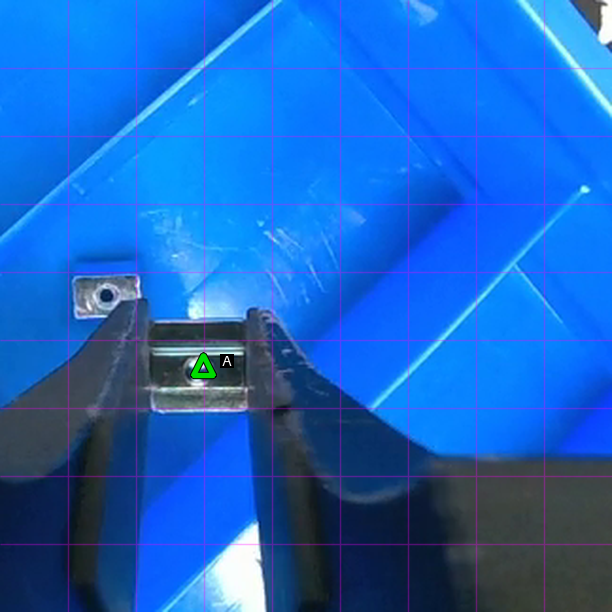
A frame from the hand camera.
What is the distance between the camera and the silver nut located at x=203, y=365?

0.135 m

